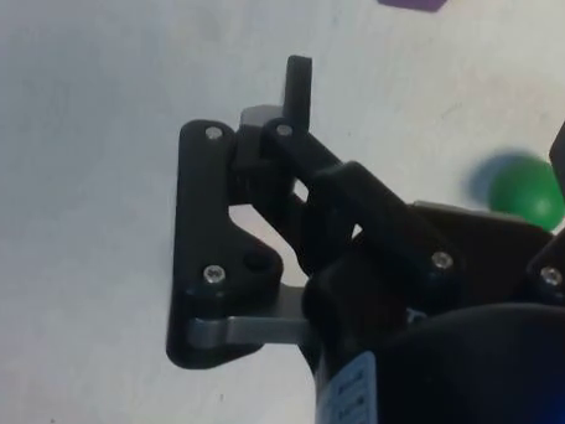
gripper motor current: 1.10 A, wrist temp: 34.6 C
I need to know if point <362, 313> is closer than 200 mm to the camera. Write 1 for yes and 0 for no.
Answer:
1
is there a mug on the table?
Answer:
No, I don't see a mug anywhere in view.
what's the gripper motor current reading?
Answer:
The gripper motor current is 1.10 A.
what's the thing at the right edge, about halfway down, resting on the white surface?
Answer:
It's a green ball, partly hidden by the gripper.
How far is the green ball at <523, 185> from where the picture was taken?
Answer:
399 mm.
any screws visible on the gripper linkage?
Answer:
Yes, several.
